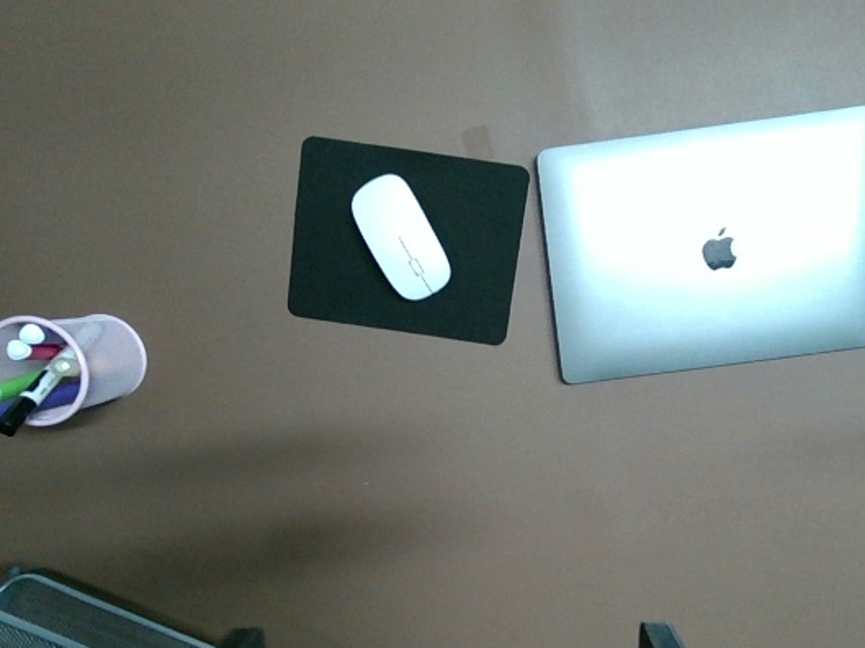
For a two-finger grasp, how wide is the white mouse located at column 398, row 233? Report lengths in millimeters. About 55 millimeters, judging by the image.
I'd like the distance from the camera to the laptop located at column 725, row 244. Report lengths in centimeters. The camera is 56.6 centimeters from the laptop located at column 725, row 244.
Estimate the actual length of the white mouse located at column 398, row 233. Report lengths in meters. Best guess, 0.112 meters.
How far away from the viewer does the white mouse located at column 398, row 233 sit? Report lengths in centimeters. I'd say 55.4 centimeters.
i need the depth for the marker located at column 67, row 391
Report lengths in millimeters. 533 millimeters, roughly.
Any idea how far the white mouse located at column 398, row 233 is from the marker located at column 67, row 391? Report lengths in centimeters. It comes to 31.1 centimeters.
